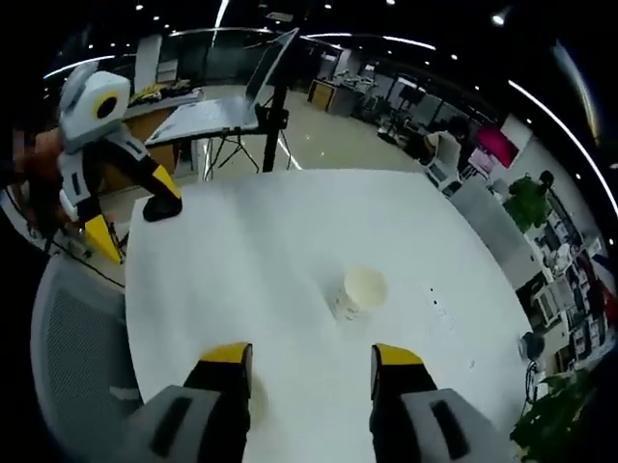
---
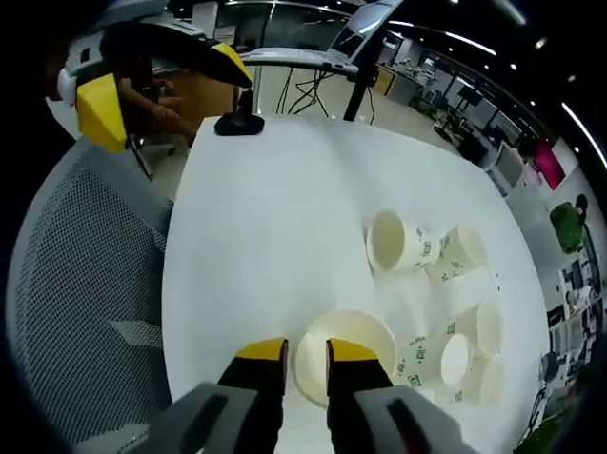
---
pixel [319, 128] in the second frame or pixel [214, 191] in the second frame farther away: pixel [319, 128] in the second frame
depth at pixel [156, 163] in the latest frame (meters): 1.303
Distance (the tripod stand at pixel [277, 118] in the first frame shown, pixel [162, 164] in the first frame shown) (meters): 1.471
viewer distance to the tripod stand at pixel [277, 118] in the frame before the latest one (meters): 0.497
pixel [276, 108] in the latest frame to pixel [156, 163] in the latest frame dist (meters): 1.379
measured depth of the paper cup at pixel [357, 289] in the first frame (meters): 0.278
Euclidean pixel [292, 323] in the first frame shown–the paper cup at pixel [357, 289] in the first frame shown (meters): 0.116
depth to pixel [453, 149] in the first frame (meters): 1.323
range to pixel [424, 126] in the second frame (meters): 2.915
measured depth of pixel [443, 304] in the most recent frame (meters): 0.228
